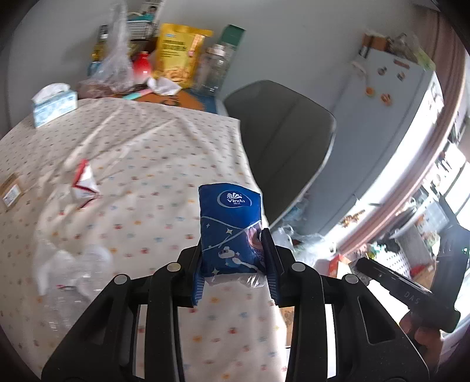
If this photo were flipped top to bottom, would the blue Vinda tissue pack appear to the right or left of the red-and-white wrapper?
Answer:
right
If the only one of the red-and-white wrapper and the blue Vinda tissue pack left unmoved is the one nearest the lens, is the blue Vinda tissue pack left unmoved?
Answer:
yes
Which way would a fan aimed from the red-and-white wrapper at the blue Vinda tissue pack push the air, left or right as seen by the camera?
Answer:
right
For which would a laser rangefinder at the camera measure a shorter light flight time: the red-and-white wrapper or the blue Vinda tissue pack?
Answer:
the blue Vinda tissue pack
